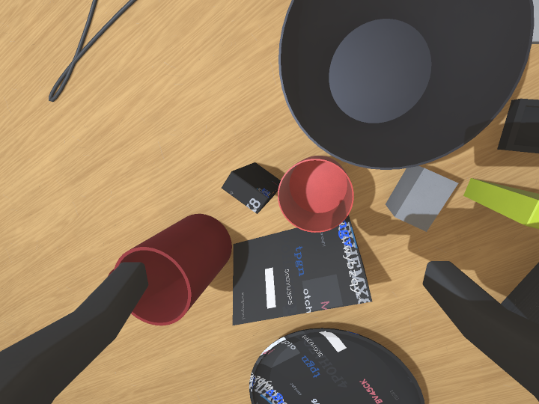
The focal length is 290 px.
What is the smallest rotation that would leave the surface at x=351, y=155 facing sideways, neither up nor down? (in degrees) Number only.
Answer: 20
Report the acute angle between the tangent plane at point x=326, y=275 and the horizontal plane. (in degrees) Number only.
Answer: 47
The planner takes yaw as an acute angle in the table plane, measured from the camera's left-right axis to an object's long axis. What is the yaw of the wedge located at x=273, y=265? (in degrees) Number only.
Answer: 19
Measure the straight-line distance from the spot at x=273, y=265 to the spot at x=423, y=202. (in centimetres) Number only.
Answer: 16.0
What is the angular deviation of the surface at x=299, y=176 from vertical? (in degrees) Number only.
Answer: 90
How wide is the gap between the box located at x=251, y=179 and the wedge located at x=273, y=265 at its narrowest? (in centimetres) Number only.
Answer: 4.3
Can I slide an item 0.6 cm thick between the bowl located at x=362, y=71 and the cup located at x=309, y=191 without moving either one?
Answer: Yes.
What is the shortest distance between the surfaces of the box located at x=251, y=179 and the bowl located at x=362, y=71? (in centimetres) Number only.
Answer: 5.9
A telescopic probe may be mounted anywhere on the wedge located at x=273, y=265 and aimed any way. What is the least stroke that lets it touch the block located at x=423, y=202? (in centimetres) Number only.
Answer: 3.9
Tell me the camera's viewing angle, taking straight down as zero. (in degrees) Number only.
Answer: 18
